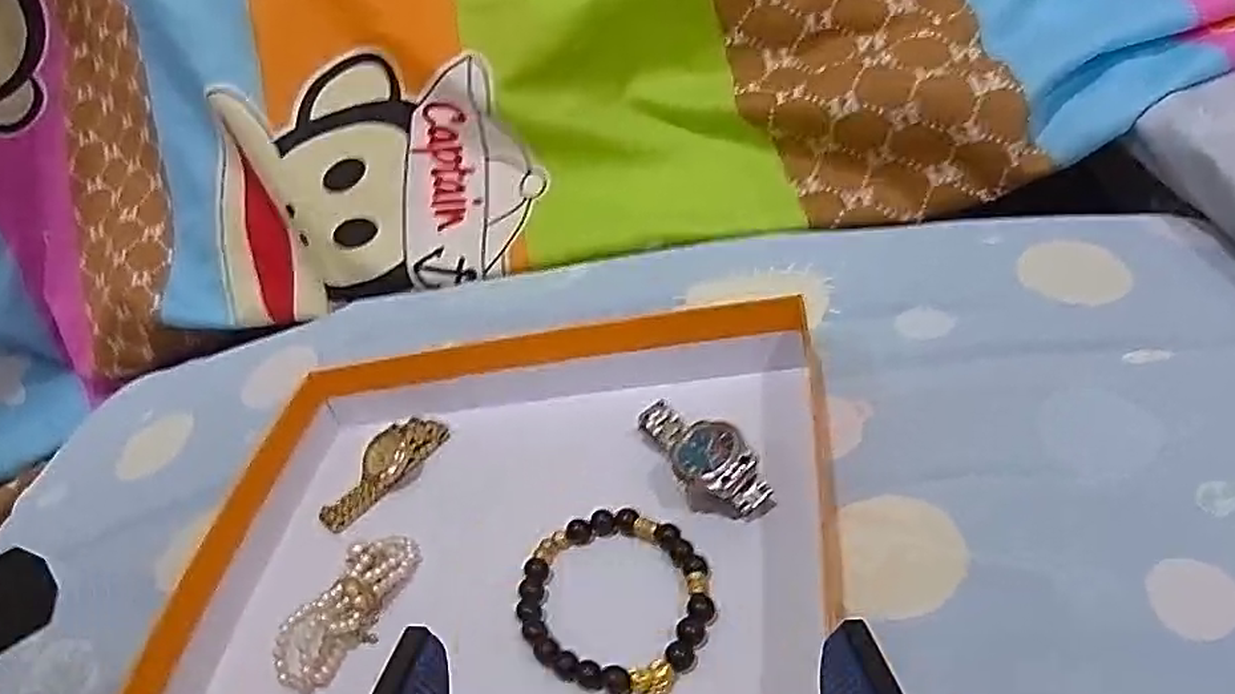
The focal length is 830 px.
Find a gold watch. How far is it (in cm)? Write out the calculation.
Location: (386, 469)
Opposite edges: (325, 526), (433, 418)
Apparent size = sqrt((433 - 325)^2 + (526 - 418)^2) = 153 px
True size ≈ 5.9 cm
Distance from the camera = focal length * true size / apparent size = 830 * 5.9 / 153 = 32.0 cm
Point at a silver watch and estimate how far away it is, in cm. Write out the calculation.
Location: (709, 460)
Opposite edges: (679, 482), (741, 431)
Apparent size = sqrt((741 - 679)^2 + (482 - 431)^2) = 80 px
True size ≈ 2.4 cm
Distance from the camera = focal length * true size / apparent size = 830 * 2.4 / 80 = 24.9 cm
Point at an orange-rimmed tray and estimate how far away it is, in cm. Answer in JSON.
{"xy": [204, 600], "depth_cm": 25.6}
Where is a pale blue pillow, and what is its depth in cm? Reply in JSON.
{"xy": [1094, 507], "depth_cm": 21.8}
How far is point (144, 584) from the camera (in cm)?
30.2
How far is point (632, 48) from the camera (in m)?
0.433
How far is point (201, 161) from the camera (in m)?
0.475
